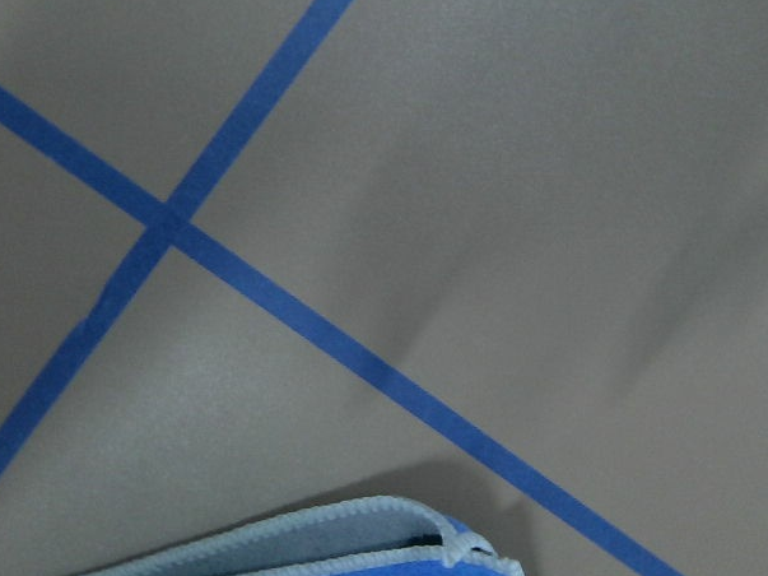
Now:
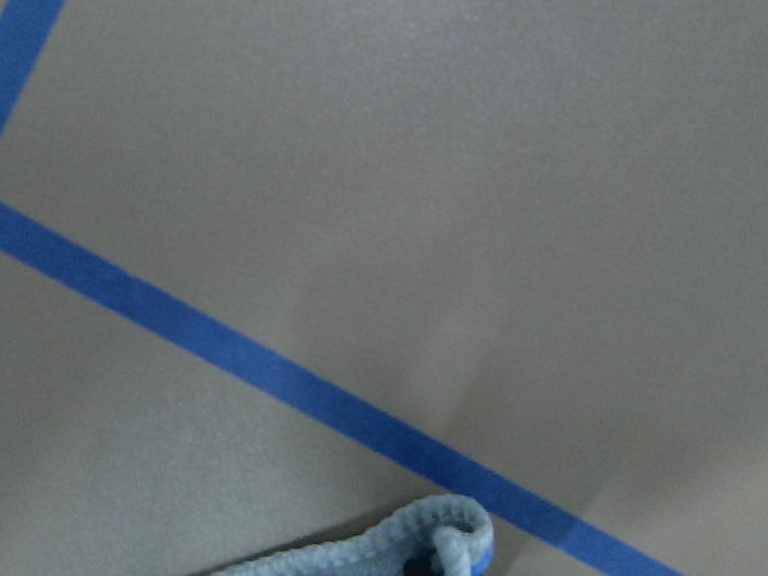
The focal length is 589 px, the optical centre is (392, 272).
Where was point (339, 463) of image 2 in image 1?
[390, 422]
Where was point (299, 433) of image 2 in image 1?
[367, 400]
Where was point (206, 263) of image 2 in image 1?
[325, 283]
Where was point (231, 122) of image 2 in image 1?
[353, 198]
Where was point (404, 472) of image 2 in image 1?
[431, 433]
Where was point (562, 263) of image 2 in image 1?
[546, 305]
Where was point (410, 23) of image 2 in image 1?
[469, 151]
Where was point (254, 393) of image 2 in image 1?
[341, 370]
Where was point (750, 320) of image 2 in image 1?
[660, 354]
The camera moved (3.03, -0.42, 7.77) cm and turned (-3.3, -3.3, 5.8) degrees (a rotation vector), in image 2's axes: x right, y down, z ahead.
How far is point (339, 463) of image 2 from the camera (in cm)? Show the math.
In image 1: (390, 422)
Lens distortion: small
With the camera's turn undone = (390, 422) rotated by (3.3, 3.3, -5.8) degrees = (437, 384)
Disparity in x = 437 - 339 = 98 px
Pixels from centre = 437 - 392 = 45 px
Depth = (focal length * move right - pixels from centre * move ahead) / disparity = (589 * 3.03 - 45 * 7.77) / 98 = (1784.67 - 349.65) / 98 = 1435.02 / 98 = 14.6 cm
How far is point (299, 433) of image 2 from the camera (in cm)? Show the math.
In image 1: (367, 400)
Lens distortion: small
With the camera's turn undone = (367, 400) rotated by (3.3, 3.3, -5.8) degrees = (412, 365)
Disparity in x = 412 - 299 = 113 px
Pixels from centre = 412 - 392 = 20 px
Depth = (focal length * move right - pixels from centre * move ahead) / disparity = (589 * 3.03 - 20 * 7.77) / 113 = (1784.67 - 155.4) / 113 = 1629.27 / 113 = 14.4 cm
